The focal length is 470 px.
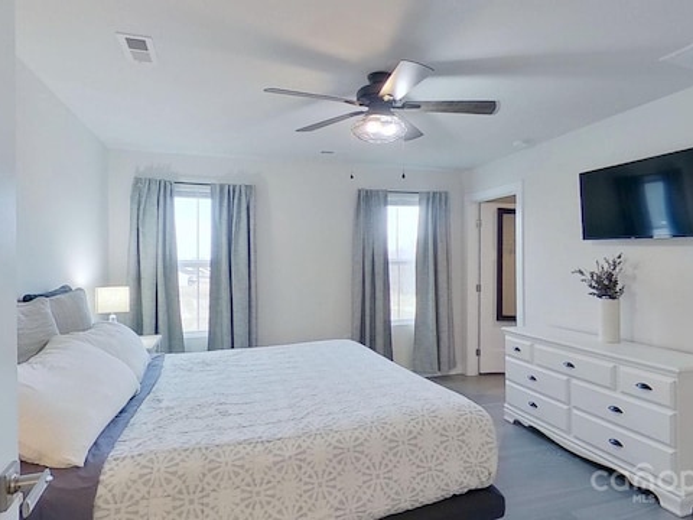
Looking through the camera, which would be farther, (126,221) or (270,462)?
(126,221)

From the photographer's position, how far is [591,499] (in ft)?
8.44

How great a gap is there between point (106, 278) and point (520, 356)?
3750mm

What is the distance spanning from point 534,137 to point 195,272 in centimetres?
345

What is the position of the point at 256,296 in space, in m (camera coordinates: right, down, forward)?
(-0.90, 0.37, 4.81)

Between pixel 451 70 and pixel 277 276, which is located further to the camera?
pixel 277 276

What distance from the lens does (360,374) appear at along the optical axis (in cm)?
273

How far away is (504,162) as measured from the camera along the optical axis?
4679 millimetres

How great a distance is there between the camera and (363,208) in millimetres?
5068

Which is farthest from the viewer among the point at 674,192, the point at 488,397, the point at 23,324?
the point at 488,397

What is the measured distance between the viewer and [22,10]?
6.90ft

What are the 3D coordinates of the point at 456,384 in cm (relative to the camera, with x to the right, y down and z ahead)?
(122, 137, 503)

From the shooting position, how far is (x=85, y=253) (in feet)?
12.5

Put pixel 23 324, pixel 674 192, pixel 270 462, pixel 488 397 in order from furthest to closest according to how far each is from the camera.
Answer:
pixel 488 397 > pixel 674 192 > pixel 23 324 > pixel 270 462

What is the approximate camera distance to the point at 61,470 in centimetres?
165

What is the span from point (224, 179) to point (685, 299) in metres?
4.06

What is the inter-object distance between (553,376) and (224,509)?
252 centimetres

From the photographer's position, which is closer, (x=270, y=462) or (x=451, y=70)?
(x=270, y=462)

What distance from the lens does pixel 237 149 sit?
4.52 metres

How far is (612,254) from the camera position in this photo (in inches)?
131

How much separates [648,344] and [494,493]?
175 cm

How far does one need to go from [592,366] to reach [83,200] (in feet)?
12.7

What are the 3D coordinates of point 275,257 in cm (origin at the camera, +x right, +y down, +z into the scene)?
(-73, -2, 494)
